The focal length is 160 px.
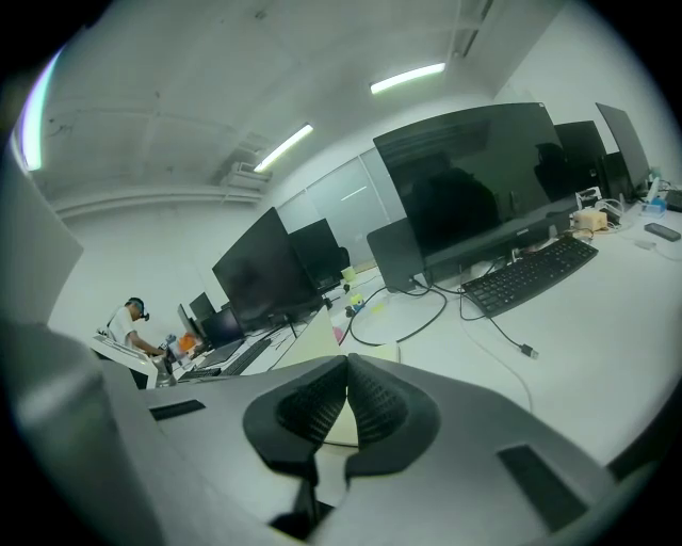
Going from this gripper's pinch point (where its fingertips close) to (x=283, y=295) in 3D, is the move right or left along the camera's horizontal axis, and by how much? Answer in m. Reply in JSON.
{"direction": "left", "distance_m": 0.234}

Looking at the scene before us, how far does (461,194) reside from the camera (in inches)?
13.04

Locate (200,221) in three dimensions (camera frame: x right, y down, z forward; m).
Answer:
(-2.678, -1.007, 2.372)

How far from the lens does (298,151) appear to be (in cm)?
296.0

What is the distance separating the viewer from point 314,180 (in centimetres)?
308.6

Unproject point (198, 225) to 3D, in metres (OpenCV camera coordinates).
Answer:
(-2.673, -0.911, 2.327)

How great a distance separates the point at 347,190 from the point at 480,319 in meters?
3.25

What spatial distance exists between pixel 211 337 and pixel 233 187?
3.33 metres

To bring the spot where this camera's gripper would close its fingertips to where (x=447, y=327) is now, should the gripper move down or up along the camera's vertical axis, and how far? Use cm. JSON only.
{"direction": "down", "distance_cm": 6.9}

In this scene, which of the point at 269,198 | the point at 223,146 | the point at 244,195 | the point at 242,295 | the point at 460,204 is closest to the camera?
the point at 460,204

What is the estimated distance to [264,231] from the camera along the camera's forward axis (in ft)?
1.79

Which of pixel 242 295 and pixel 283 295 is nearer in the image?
pixel 283 295

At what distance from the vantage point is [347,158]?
2800 millimetres

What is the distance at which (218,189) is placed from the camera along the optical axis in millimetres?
2423

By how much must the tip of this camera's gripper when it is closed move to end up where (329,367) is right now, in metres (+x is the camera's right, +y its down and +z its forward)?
(-0.001, 0.000, -0.021)

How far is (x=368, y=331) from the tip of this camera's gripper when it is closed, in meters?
0.39

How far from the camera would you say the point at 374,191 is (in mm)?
2877

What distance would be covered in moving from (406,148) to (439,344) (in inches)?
18.42

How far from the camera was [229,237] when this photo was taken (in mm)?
2874

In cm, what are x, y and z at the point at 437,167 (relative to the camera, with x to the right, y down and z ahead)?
(23.6, -26.8, 32.8)

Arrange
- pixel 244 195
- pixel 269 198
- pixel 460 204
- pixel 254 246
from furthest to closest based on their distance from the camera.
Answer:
pixel 269 198 → pixel 244 195 → pixel 254 246 → pixel 460 204

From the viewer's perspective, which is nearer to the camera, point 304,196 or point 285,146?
point 285,146

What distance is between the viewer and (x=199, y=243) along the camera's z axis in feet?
7.52

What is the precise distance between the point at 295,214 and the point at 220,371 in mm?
3402

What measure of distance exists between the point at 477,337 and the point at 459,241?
0.24 m

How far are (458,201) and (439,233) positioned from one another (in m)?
0.10
